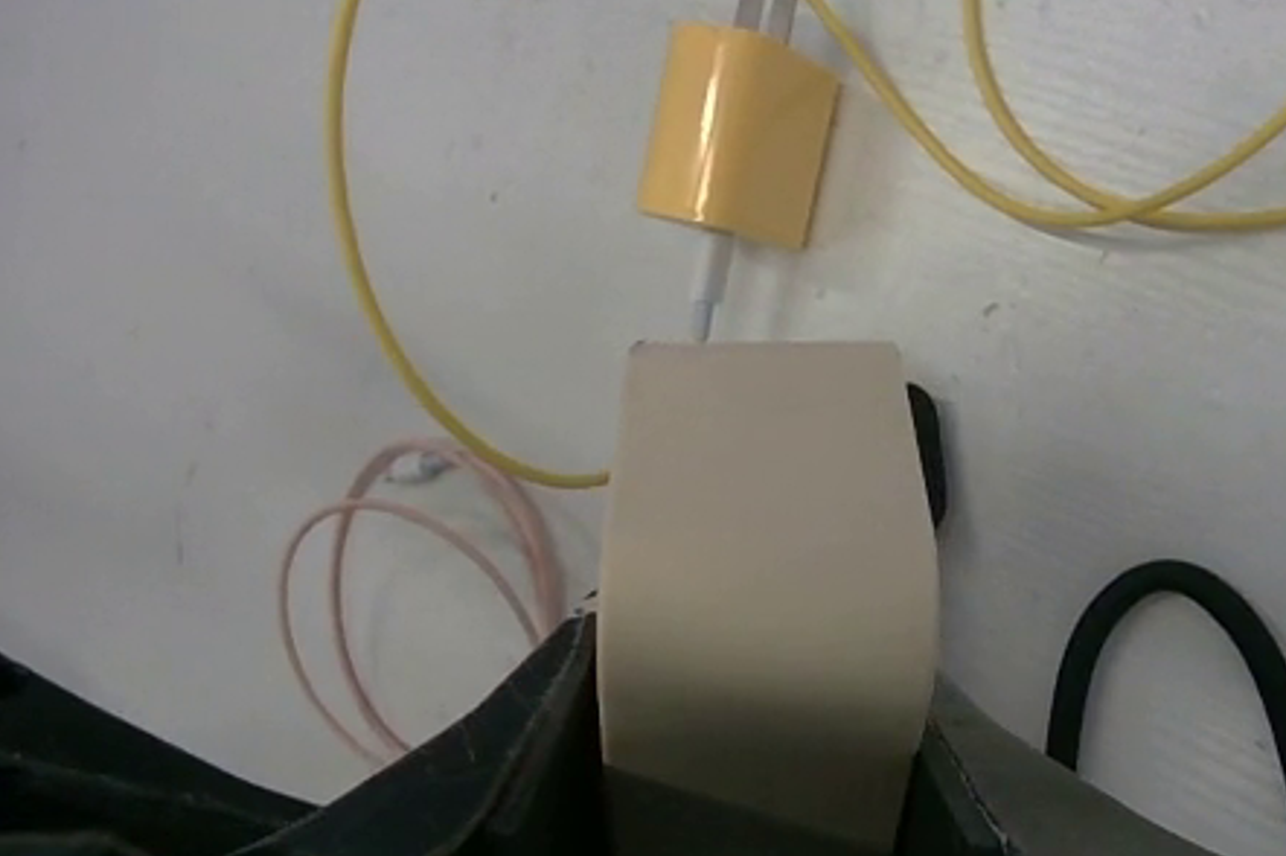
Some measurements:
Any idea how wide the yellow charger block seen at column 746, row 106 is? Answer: ~0.040 meters
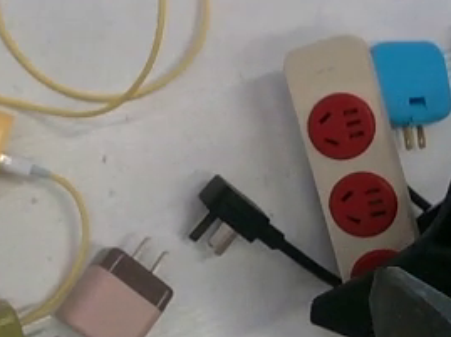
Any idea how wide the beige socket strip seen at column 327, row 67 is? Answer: ~0.047 meters
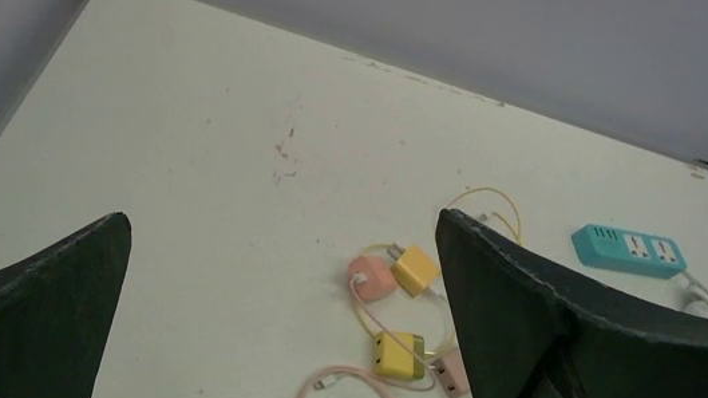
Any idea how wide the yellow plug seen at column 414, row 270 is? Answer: ~0.044 meters
